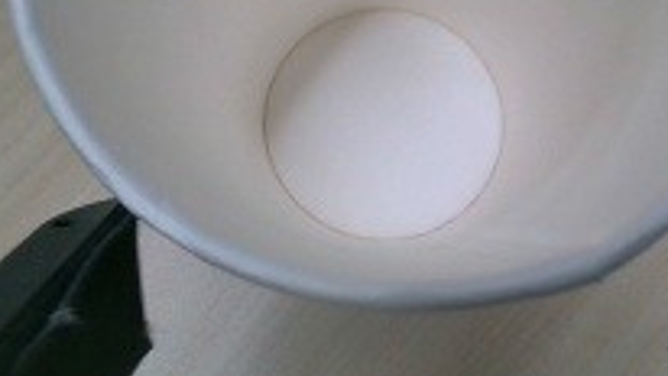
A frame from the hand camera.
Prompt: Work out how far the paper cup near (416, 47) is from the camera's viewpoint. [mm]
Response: 182 millimeters

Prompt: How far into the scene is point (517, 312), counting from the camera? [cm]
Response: 17.2 centimeters

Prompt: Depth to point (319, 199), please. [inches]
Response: 7.0 inches

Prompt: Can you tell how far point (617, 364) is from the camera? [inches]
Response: 6.7 inches

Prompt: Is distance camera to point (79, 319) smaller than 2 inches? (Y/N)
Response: N

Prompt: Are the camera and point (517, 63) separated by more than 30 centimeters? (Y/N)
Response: N

